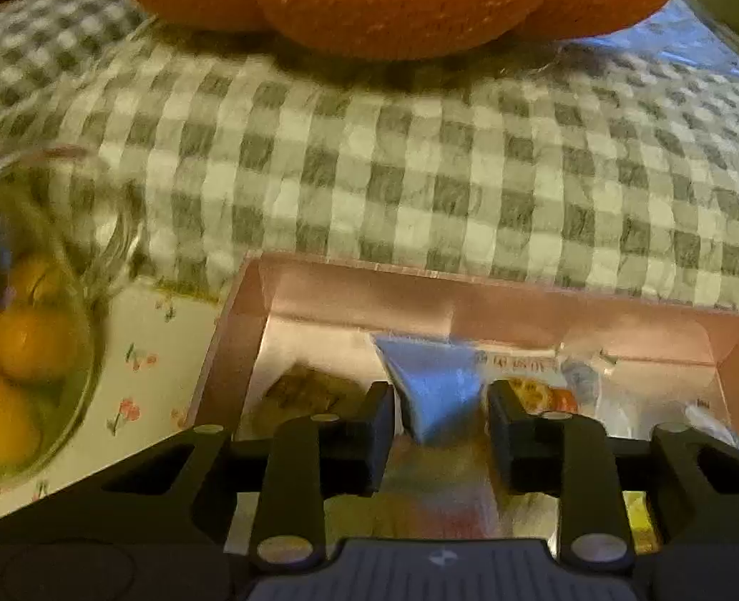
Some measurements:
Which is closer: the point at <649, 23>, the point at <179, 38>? the point at <179, 38>
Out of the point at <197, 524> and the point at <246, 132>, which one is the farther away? the point at <246, 132>
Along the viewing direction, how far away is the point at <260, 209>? 9.4 inches
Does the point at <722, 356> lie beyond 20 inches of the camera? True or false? false
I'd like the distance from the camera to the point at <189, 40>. 10.9 inches
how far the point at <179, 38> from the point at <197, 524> 11.6 inches
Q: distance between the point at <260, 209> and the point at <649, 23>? 16.0 inches
